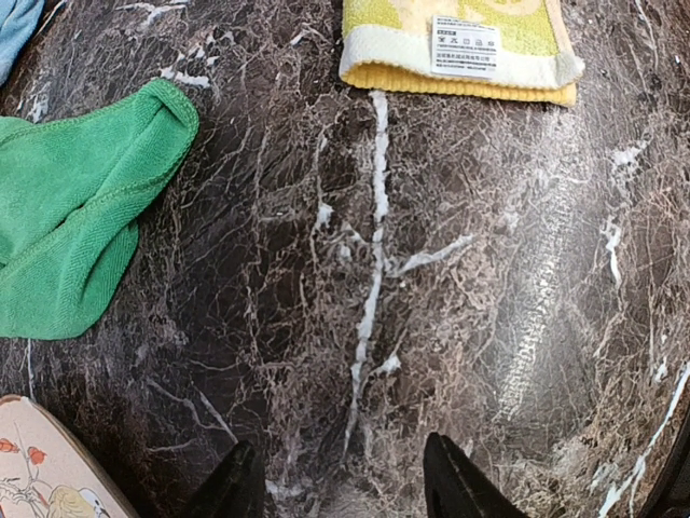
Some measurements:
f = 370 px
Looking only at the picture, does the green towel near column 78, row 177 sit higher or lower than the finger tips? Higher.
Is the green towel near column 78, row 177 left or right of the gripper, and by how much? Left: 14.7 cm.
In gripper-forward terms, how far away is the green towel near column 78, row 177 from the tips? Around 10.9 cm.
